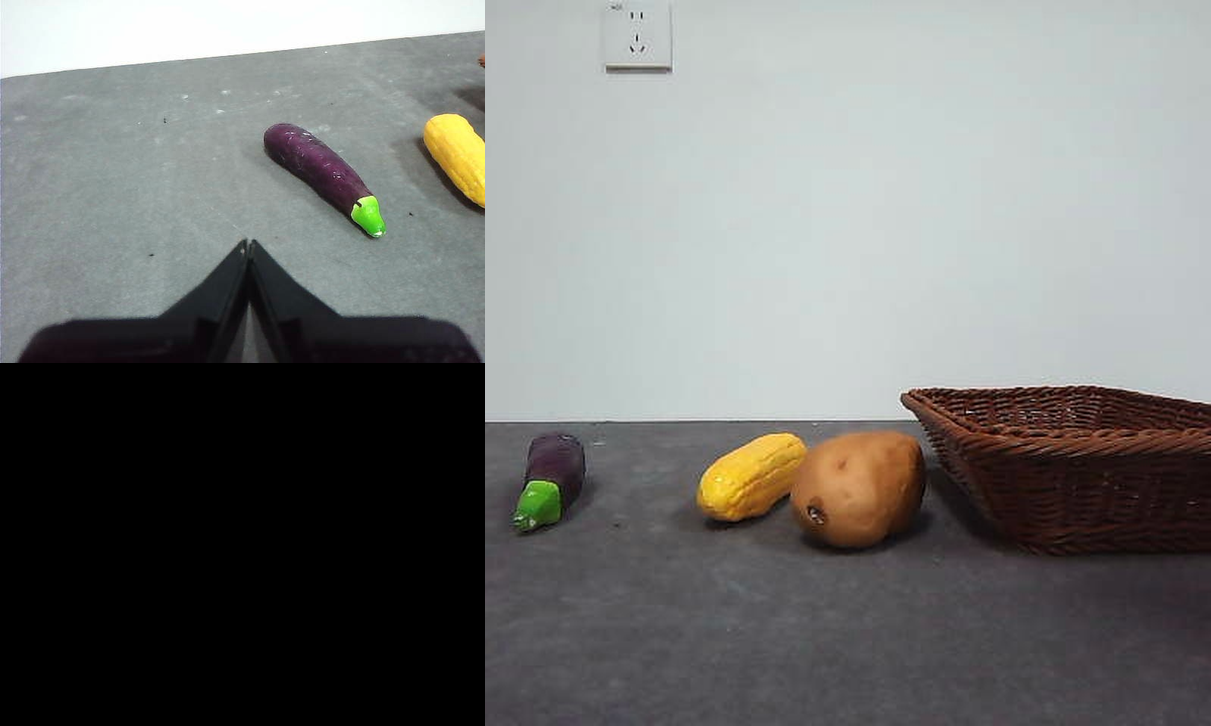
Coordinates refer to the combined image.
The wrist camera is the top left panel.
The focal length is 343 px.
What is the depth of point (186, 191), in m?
0.335
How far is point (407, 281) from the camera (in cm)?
24.0
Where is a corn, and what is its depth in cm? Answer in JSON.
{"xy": [459, 158], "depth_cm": 30.8}
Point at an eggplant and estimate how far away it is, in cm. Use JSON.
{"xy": [322, 176], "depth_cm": 30.7}
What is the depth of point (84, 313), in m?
0.231
